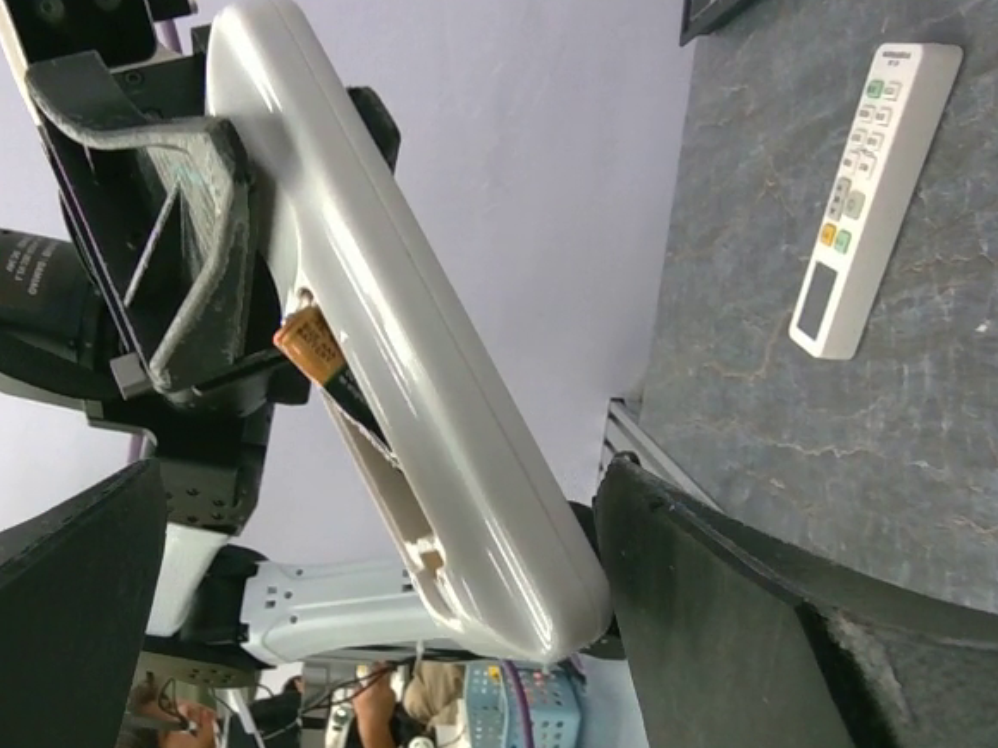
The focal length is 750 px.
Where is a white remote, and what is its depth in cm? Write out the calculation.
Pixel: (916, 67)
Edges: (812, 354), (922, 44)
Size in pixels = √((922 - 812)² + (354 - 44)²) = 329 px
Physical size ≈ 14.6 cm
Distance = focal length · physical size / size in pixels = 750 · 14.6 / 329 = 33.3 cm
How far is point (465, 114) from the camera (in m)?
0.688
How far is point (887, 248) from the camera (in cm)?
35.4
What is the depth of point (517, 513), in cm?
11.7
